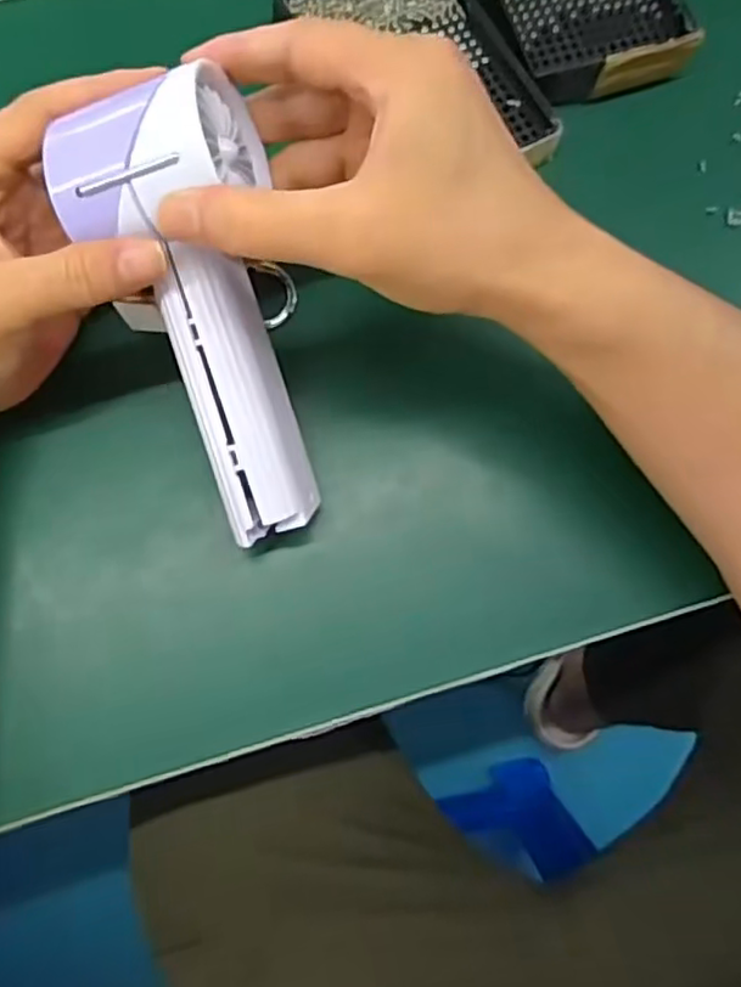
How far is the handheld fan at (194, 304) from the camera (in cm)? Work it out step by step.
Edge pixels: (120, 91), (308, 523)
Real size ~ 17.5 cm
Size in pixels = sqrt((308 - 120)**2 + (523 - 91)**2) = 471 px
Focal length ~ 760 px
Depth = focal length * real size / size in pixels = 760 * 17.5 / 471 = 28.2 cm
